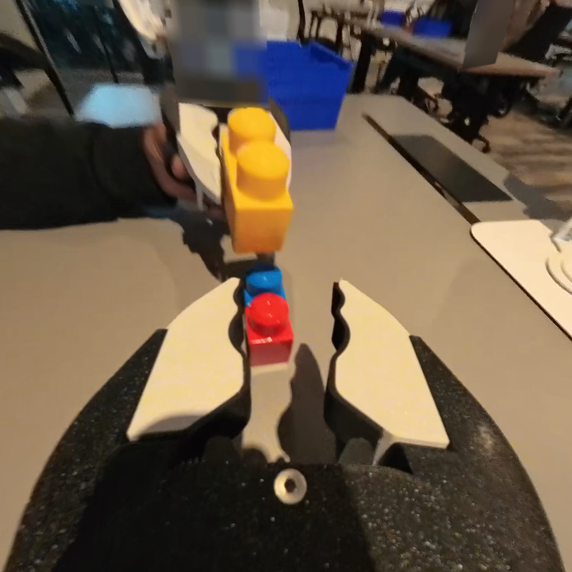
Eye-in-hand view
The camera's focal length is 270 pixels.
(1) From this vantage point, how far off is the white mat at column 539, row 273?
(A) 17 centimeters (B) 30 centimeters (C) 52 centimeters
Solution: B
(2) Figure out the depth difference between pixel column 518, row 168 and the closer yellow block at column 256, row 193
(A) 2327 centimeters (B) 1089 centimeters (C) 510 centimeters (D) 239 centimeters
Solution: D
(3) Please determine how far apart the yellow block at column 256, row 193 and the red block at column 269, row 335 are.
(A) 28 centimeters (B) 9 centimeters (C) 16 centimeters (D) 5 centimeters
Solution: B
(4) what is the distance from camera to pixel column 433, row 269 minus the distance to pixel column 273, row 366
(A) 20 centimeters (B) 13 centimeters (C) 9 centimeters (D) 31 centimeters
Solution: C
(5) how far the white mat at column 539, row 273 from the blue block at column 264, row 283
(A) 32 centimeters (B) 68 centimeters
Solution: A
